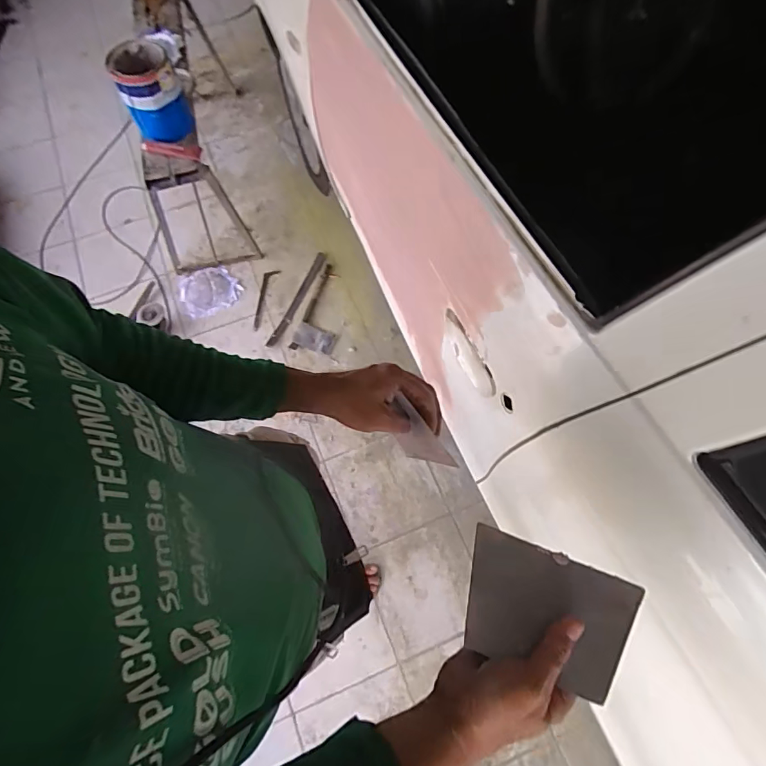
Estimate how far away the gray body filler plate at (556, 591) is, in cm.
40.0
